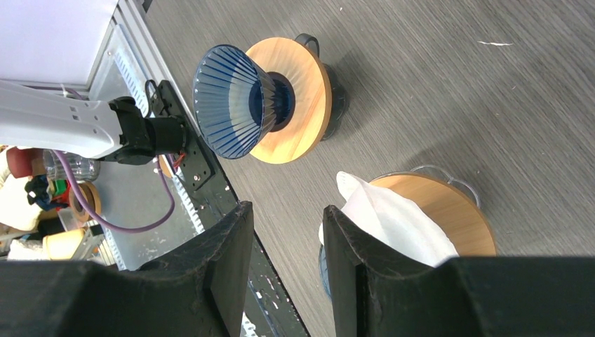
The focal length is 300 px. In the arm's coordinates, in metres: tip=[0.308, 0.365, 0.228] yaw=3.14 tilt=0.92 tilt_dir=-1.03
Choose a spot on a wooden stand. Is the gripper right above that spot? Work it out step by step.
Wooden stand: at (457, 218)
Spot straight below the gripper: (373, 179)
Gap right in the picture ~ 0.063 m
Gap up in the picture ~ -0.023 m
Picture right, in the arm's axes = (cos(yaw), sin(yaw)) = (cos(3.14), sin(3.14)) = (-1.000, 0.002)
Picture up, in the arm's axes = (-sin(yaw), cos(yaw)) = (-0.002, -1.000)
Move = gap right * picture right + gap up * picture up = 0.063 * (-1.000, 0.002) + (-0.023) * (-0.002, -1.000) = (-0.063, 0.023) m
Target = tip + move = (0.308, 0.365) + (-0.063, 0.023) = (0.245, 0.388) m
Distance to move = sqrt((-0.063)**2 + 0.023**2) = 0.067 m
Lined up (within 0.02 m)? 0.067 >= 0.02, so no
